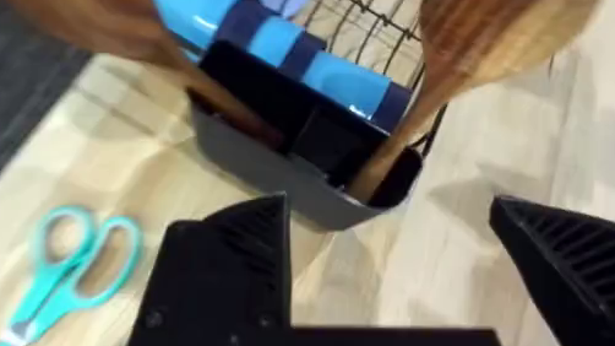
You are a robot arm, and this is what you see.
Input: Need the closer of point column 293, row 167 and point column 587, row 222 to the camera.
Output: point column 587, row 222
Input: How far away from the viewer does point column 424, row 135 sit? No need to be exact. Say it as you would aloud.
Output: eighteen inches
Input: Which of these is closer to the viewer: point column 194, row 74 or point column 248, row 126?
Output: point column 194, row 74
Input: What is the distance between point column 293, row 167 and point column 249, row 9, measured point to point? No need to be exact. Say it as you would aloud.
Output: six inches
Input: Is the camera more than 20 inches away from point column 249, row 9?
Output: nope
Input: How far does point column 42, row 242 lie from the point of view of this shot? No need to be exact. Say it as you would aloud.
Output: thirteen inches
